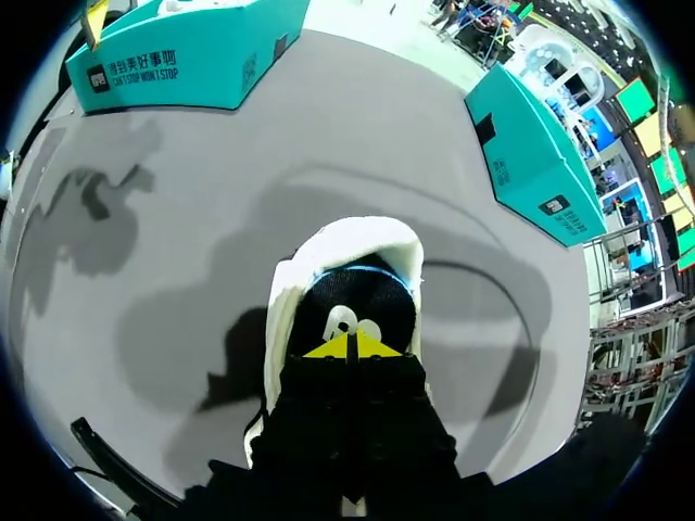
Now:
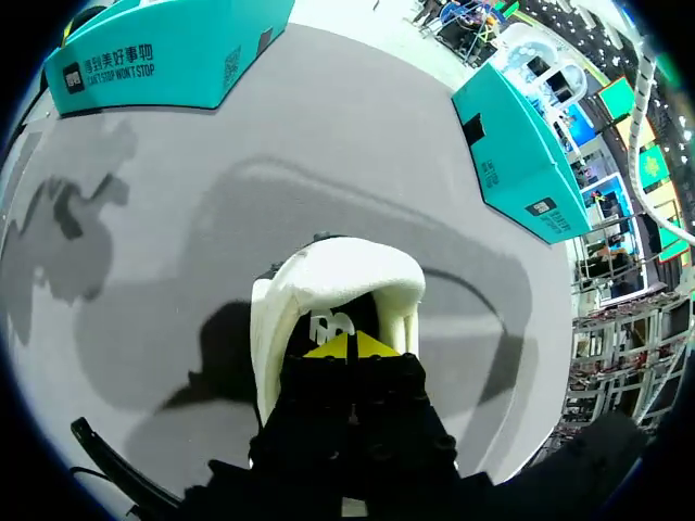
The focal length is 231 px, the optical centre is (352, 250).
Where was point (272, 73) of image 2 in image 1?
[288, 77]
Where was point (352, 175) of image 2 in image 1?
[364, 171]
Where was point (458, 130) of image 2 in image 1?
[471, 131]
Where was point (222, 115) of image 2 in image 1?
[241, 116]
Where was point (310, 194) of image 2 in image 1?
[323, 188]
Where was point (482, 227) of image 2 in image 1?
[495, 224]
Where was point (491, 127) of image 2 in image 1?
[502, 126]
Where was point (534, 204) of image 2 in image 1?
[547, 202]
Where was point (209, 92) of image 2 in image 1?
[229, 94]
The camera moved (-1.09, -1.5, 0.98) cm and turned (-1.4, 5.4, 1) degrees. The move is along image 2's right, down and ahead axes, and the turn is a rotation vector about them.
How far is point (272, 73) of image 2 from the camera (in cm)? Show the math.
Same point in image 1: (288, 77)
Lens distortion: too large to triangulate
Estimated depth ≈ 23.2 cm
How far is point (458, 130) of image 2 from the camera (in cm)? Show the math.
Same point in image 1: (471, 131)
Lens distortion: too large to triangulate
Estimated depth ≈ 37.0 cm
